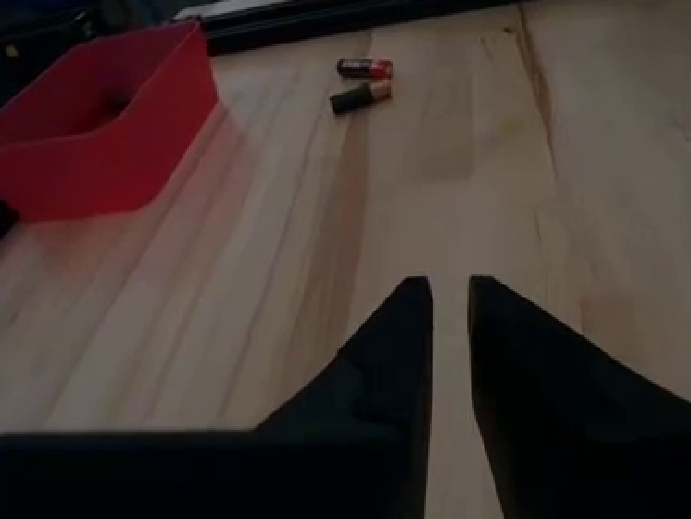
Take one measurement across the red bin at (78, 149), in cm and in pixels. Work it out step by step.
Physical size ≈ 19.2 cm
Edges: (12, 206), (204, 46)
Apparent size = √((204 − 12)² + (206 − 46)²) = 250 px
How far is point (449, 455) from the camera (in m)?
0.23
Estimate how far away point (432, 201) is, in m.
0.36
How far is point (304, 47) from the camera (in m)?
0.59
